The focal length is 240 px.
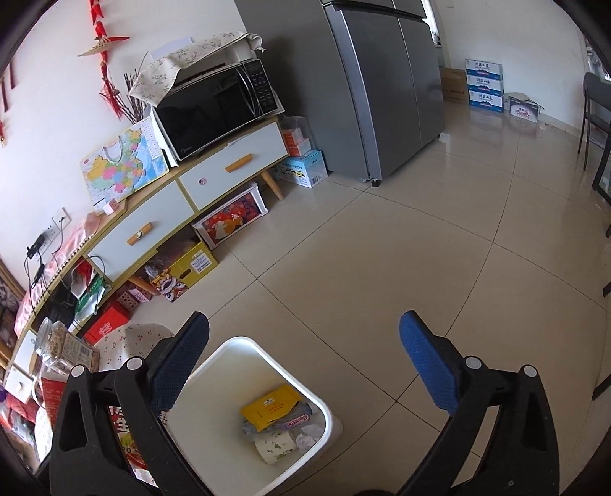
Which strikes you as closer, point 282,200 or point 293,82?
point 293,82

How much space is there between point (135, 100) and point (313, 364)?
119.2cm

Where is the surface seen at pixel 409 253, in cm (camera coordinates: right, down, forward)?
(32.9, 1.4, 69.7)

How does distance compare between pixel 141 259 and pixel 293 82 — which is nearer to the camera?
pixel 141 259

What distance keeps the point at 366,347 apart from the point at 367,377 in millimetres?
82

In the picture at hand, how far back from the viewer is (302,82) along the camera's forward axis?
2.757ft

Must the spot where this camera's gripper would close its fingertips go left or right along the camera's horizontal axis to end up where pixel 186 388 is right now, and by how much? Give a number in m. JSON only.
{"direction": "left", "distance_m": 0.197}

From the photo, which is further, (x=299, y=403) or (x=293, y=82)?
(x=293, y=82)

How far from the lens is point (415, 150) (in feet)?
3.37

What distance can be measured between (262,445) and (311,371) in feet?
0.75

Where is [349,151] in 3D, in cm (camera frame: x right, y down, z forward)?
(19.4, -42.9, 95.8)

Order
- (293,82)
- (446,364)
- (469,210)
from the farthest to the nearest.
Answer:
(293,82), (469,210), (446,364)

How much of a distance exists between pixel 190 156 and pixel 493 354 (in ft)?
3.85

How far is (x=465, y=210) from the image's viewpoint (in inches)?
29.13

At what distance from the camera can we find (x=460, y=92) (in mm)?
1641

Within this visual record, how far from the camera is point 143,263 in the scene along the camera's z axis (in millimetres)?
780

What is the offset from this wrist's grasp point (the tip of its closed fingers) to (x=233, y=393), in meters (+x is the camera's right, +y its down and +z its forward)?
(-0.139, 0.242, 0.247)

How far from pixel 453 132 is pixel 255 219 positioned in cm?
141.6

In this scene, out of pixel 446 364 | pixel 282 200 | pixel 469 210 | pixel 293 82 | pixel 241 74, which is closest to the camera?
pixel 446 364

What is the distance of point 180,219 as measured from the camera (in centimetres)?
82.6

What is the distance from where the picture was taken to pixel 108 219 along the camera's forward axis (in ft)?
2.13

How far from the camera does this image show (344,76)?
0.69 m

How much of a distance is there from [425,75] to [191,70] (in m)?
1.12

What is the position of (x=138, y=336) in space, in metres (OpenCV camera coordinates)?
(-0.365, 0.191, 0.391)

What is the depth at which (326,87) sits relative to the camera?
0.78 meters

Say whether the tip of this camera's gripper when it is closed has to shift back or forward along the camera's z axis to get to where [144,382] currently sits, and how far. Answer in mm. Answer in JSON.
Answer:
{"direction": "back", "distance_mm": 73}

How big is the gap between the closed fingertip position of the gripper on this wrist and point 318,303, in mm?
555
